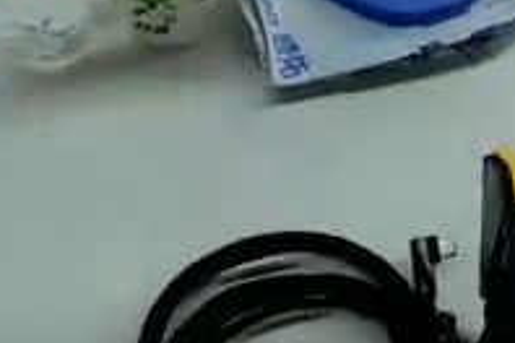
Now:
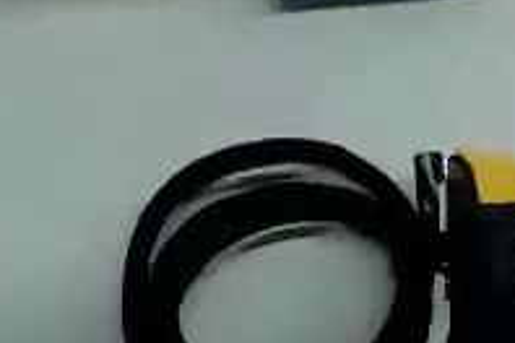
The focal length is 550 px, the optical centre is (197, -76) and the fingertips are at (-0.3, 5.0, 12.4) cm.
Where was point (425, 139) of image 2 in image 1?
[421, 220]
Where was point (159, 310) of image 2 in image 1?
out of view
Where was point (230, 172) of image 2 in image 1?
[234, 264]
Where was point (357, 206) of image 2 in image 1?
[357, 291]
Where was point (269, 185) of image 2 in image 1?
[270, 277]
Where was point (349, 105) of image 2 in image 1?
[348, 190]
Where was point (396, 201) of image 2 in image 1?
[394, 283]
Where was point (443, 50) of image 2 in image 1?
[439, 128]
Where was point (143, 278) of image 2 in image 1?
out of view
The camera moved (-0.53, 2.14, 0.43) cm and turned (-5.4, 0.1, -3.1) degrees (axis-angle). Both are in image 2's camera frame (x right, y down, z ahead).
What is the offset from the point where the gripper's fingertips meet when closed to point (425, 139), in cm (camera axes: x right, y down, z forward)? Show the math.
In image 1: (421, 220)
Lens distortion: too large to triangulate
Depth by eye ~ 19.5 cm
Right of the camera ~ 9.1 cm
Down from the camera ~ 8.6 cm
From the fingertips = (right, down, depth) - fingertips = (9.1, 8.6, 19.5) - (-0.3, 5.0, 12.4) = (9.4, 3.6, 7.1) cm
Between the fingers? no
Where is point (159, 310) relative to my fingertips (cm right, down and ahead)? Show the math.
In image 1: out of view, so can't triangulate
Depth by eye ~ 14.1 cm
Right of the camera ~ -1.2 cm
Down from the camera ~ 12.1 cm
From the fingertips = (right, down, depth) - fingertips = (-1.2, 12.1, 14.1) - (-0.3, 5.0, 12.4) = (-0.9, 7.1, 1.7) cm
Between the fingers? no
